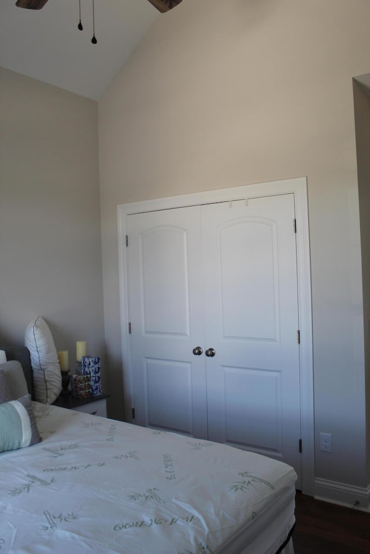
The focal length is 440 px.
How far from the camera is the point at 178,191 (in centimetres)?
334

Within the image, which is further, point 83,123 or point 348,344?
point 83,123

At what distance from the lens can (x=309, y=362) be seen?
2.78 m

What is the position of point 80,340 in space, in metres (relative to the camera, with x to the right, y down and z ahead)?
(-0.84, 0.51, 3.57)

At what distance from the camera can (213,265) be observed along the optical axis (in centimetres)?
317

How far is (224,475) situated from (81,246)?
7.90ft

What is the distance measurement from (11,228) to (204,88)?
169 centimetres

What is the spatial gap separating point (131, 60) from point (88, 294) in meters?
1.94

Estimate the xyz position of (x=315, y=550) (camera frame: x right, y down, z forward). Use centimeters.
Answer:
(67, 140, 226)

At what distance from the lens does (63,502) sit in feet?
4.80

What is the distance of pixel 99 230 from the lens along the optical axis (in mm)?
3783

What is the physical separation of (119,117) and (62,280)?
1433mm

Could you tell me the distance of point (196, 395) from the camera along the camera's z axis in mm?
3281

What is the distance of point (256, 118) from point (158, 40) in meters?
1.12

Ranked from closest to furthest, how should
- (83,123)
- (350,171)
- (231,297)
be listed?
1. (350,171)
2. (231,297)
3. (83,123)

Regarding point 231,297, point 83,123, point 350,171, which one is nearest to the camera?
point 350,171

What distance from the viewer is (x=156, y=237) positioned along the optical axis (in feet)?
11.3

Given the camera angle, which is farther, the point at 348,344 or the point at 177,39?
the point at 177,39

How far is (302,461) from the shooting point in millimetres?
2834

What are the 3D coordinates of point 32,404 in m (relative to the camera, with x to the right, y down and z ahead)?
(-0.90, 0.75, 2.62)

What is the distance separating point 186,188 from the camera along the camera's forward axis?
130 inches

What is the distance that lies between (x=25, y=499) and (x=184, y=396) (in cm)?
193
